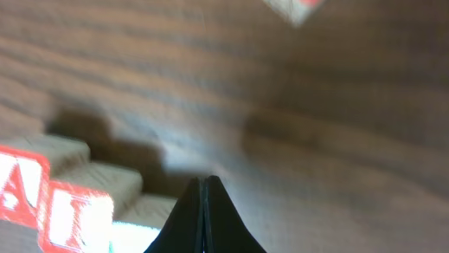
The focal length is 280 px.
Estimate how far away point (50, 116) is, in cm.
14.8
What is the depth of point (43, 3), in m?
0.148
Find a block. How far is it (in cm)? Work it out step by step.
Location: (24, 160)
Edge pixels: (23, 224), (41, 135)
Size in pixels = √((41 − 23)² + (224 − 135)²) = 91 px
True size ≈ 4.1 cm
Depth = focal length × true size ÷ size in pixels = 280 × 4.1 ÷ 91 = 12.6 cm
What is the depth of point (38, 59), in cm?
14.9
